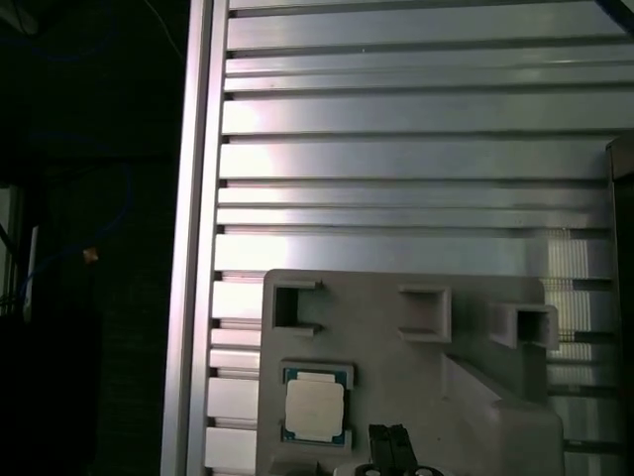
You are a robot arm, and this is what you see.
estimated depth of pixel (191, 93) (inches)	14
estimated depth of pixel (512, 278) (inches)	12
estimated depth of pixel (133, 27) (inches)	52
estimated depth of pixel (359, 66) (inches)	13
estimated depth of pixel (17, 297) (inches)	38
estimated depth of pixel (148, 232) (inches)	47
